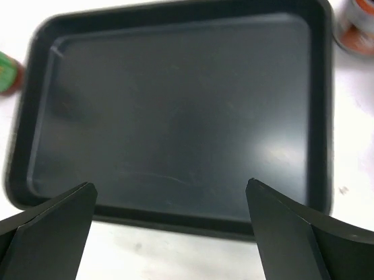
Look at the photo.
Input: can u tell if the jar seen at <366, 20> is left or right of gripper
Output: right
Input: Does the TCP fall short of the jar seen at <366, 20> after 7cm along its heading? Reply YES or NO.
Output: YES
